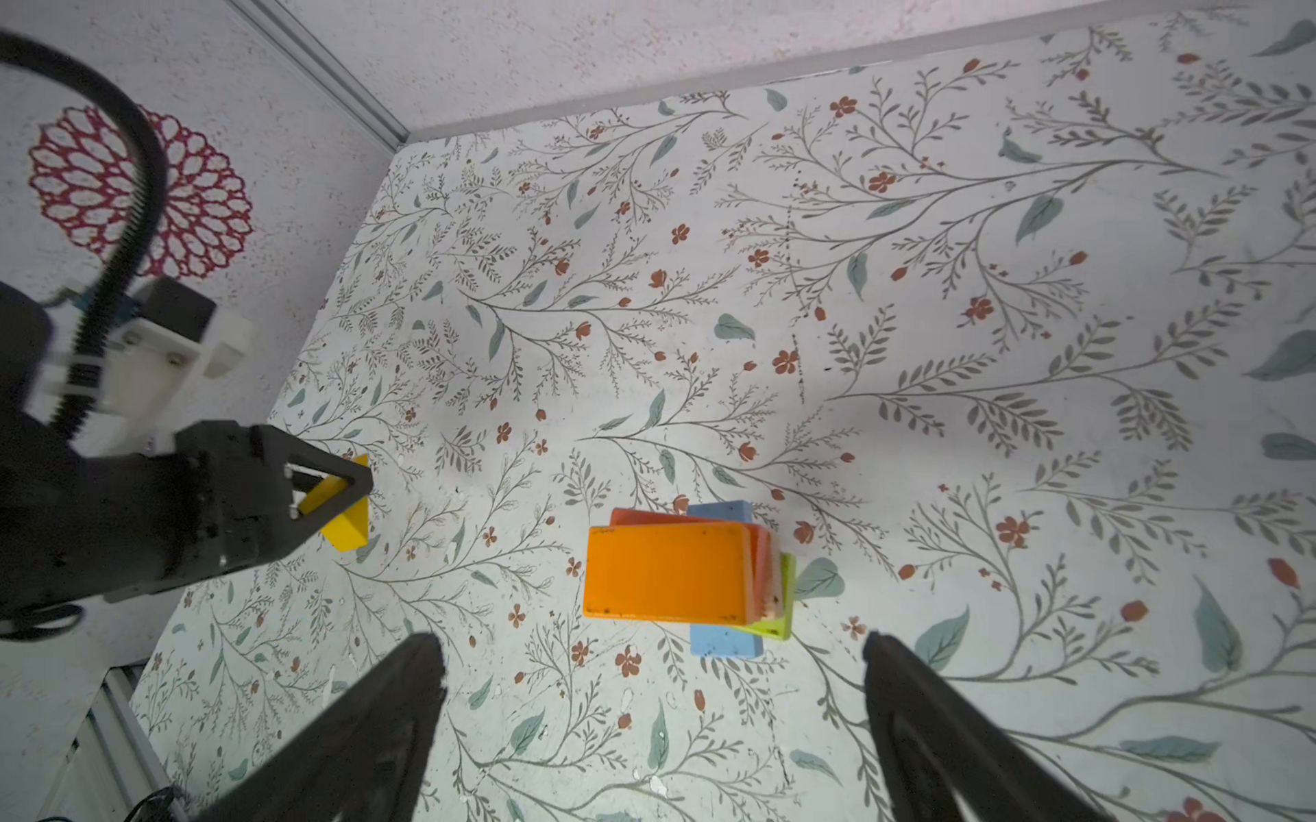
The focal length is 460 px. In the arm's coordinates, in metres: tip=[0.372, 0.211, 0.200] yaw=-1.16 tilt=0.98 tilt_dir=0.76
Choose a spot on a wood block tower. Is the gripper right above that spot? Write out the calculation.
Wood block tower: pixel (677, 569)
Going straight down, the gripper lands at: (804, 638)
Error right in the image ≈ -0.015 m
Error up in the image ≈ 0.022 m
Image right, in the arm's axes = (cos(yaw), sin(yaw)) = (cos(-1.16), sin(-1.16)) = (0.399, -0.917)
Image up, in the arm's axes = (-sin(yaw), cos(yaw)) = (0.917, 0.399)
Move = error right × image right + error up × image up = -0.015 × (0.399, -0.917) + 0.022 × (0.917, 0.399) = (0.014, 0.023) m
Goal = tip + move = (0.372, 0.211) + (0.014, 0.023) = (0.386, 0.234) m
Length of the move = √(0.014² + 0.023²) = 0.027 m
Lined up (within 0.02 m)? 0.027 ≥ 0.02, so no
